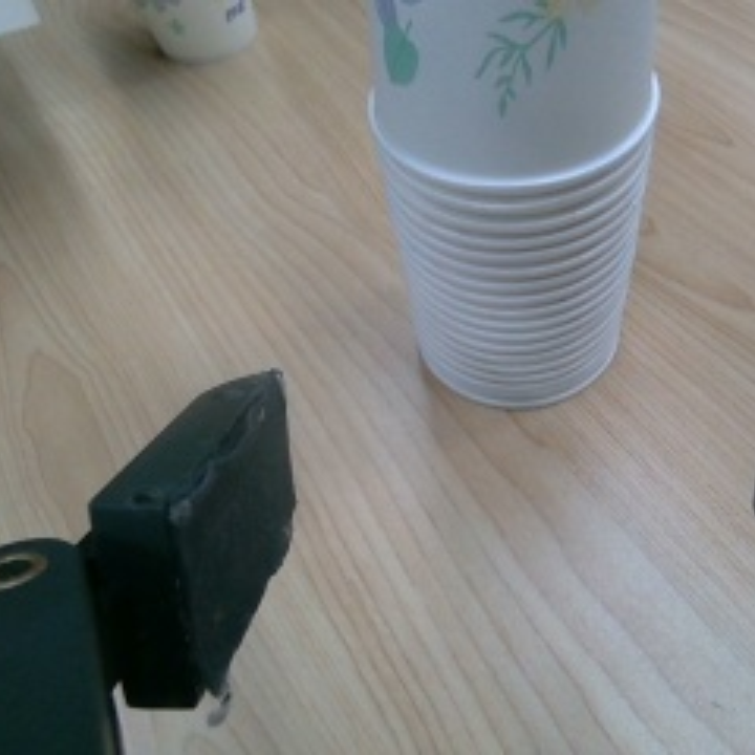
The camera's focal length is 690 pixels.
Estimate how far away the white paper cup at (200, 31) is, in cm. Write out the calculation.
Actual size ≈ 5.0 cm
Edges: (152, 31), (253, 31)
Apparent size = 253 − 152 = 101 px
Distance = focal length × actual size ÷ apparent size = 690 × 5.0 ÷ 101 = 34.2 cm
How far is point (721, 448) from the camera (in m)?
0.216
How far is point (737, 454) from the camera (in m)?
0.214
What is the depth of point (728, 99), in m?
0.313
